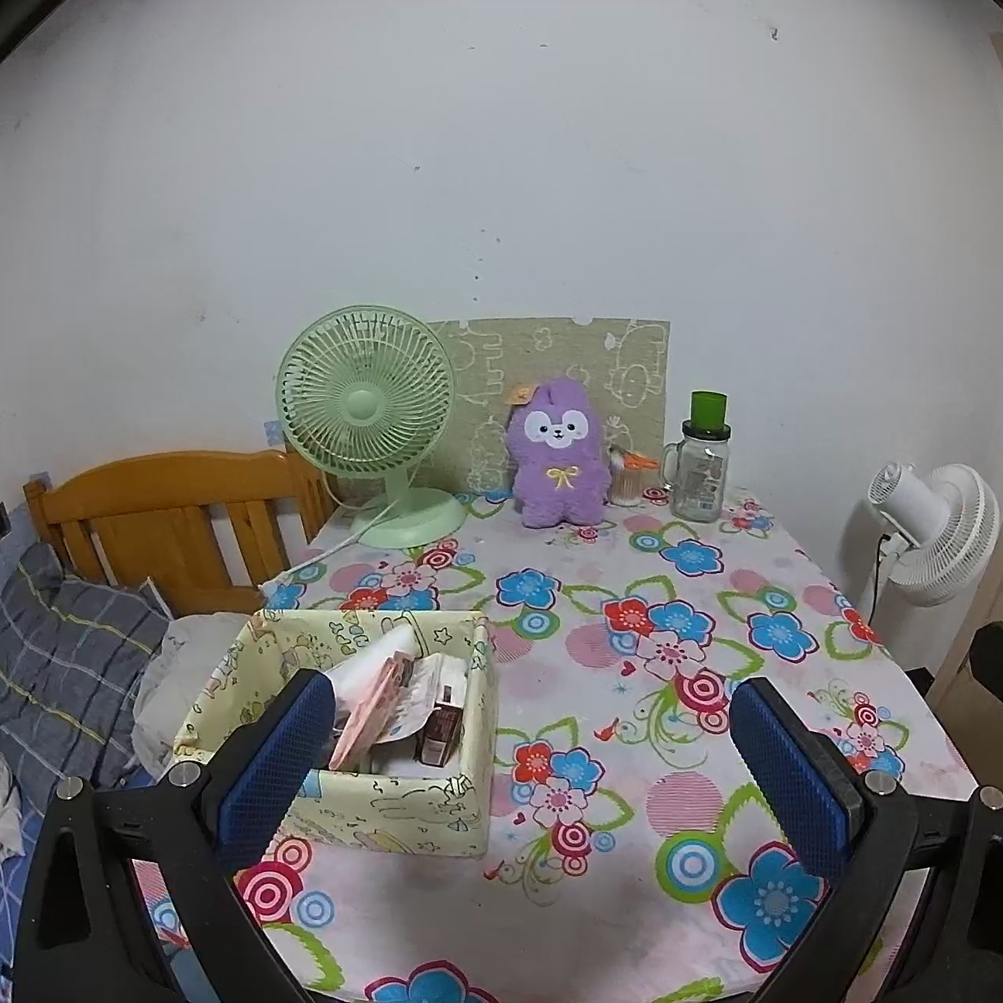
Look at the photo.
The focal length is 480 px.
1. Suppose I flip the picture like a mirror. Where does the white fan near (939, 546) land relative to the purple plush: right or left?
left
2. A sideways reach starts at the white fan and ends at the purple plush. Which image direction is that, left or right?
left
3. Sharing only one half of the picture, right or left, which half would mostly leave out the white cloth near (194, 644)?
right
